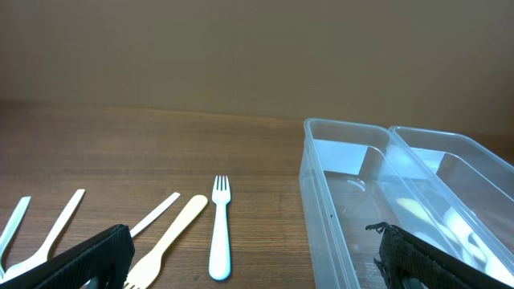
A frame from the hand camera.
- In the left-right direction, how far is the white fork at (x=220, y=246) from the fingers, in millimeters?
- Close to 41 mm left.
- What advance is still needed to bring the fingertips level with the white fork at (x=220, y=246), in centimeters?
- Close to 14.1 cm.
